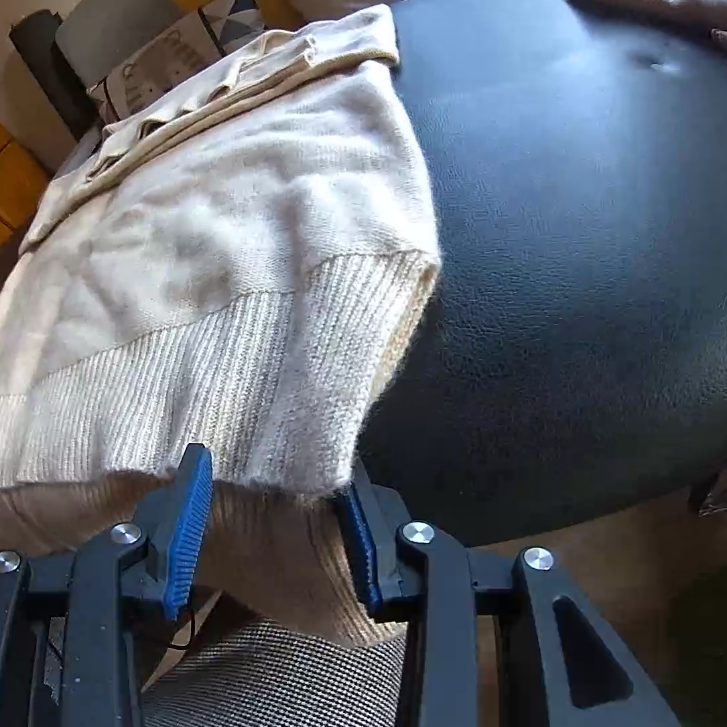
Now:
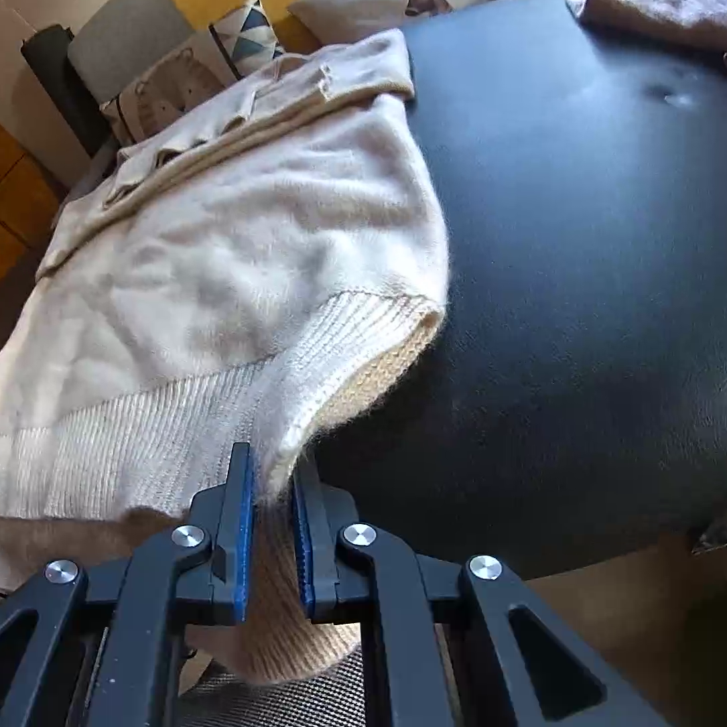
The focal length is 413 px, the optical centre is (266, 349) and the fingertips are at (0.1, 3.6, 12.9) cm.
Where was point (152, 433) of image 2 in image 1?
[125, 387]
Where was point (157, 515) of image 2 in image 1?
[142, 475]
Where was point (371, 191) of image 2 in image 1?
[353, 144]
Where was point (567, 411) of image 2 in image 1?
[568, 356]
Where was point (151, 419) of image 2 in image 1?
[124, 373]
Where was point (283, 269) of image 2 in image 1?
[261, 219]
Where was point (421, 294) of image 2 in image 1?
[415, 248]
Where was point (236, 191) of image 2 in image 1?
[218, 153]
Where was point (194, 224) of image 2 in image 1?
[175, 186]
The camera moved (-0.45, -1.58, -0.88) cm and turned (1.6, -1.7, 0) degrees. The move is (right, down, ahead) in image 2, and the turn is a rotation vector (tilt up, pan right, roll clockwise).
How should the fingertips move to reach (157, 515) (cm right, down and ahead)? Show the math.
Match in image 1: (142, 475)
Lens distortion: too large to triangulate
Estimated depth ≈ 15.9 cm
Right of the camera ≈ -4.6 cm
Down from the camera ≈ 7.0 cm
Offset = (right, down, depth) - fingertips = (-4.6, 7.0, 15.9) - (0.1, 3.6, 12.9) = (-4.7, 3.4, 3.0) cm
Would closing now pinch that exact spot? no
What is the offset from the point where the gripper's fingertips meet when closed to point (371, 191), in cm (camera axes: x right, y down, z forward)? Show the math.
Match in image 1: (353, 144)
Lens distortion: too large to triangulate
Estimated depth ≈ 20.1 cm
Right of the camera ≈ 5.5 cm
Down from the camera ≈ -8.3 cm
Offset = (right, down, depth) - fingertips = (5.5, -8.3, 20.1) - (0.1, 3.6, 12.9) = (5.4, -11.9, 7.2) cm
Would closing now pinch that exact spot? no
